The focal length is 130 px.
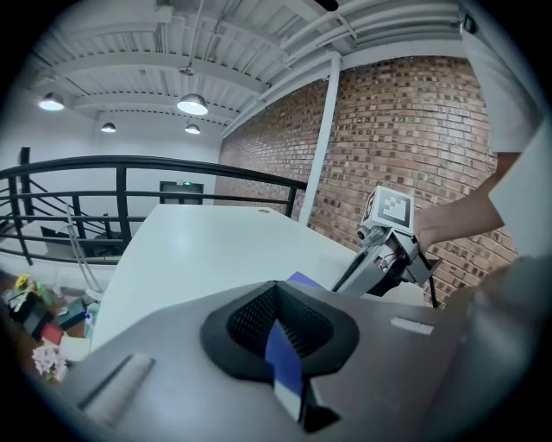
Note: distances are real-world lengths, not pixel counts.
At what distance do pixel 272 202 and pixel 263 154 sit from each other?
1401 mm

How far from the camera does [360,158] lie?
93.3 cm

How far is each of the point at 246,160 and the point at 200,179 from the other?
11.960 ft

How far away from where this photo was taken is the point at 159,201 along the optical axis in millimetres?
4547

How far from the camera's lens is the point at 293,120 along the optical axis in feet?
5.107

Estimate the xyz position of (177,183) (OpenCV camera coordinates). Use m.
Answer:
(-4.277, -1.514, 4.738)

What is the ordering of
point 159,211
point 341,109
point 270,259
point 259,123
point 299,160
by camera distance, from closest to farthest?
point 270,259 → point 159,211 → point 341,109 → point 299,160 → point 259,123

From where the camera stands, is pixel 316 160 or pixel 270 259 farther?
pixel 316 160

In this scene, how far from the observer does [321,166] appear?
110.4 cm

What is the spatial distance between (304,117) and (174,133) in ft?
17.759

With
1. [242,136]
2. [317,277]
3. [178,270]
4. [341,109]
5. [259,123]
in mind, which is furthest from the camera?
[242,136]

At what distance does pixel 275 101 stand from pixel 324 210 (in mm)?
2203

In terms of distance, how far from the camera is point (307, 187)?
1.189m

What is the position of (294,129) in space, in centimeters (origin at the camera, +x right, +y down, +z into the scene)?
(24.0, -119.2, 155.1)

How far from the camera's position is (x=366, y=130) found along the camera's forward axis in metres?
0.849

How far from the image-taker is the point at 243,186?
113.75 inches

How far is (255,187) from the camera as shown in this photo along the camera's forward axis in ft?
7.857

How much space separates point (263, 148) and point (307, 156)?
1.145m

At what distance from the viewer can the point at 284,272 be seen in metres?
0.258

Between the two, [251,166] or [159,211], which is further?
[251,166]

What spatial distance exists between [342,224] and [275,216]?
73.6 centimetres

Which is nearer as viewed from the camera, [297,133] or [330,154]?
[330,154]

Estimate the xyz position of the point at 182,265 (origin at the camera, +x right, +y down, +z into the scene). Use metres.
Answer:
(-0.173, 0.086, 0.202)
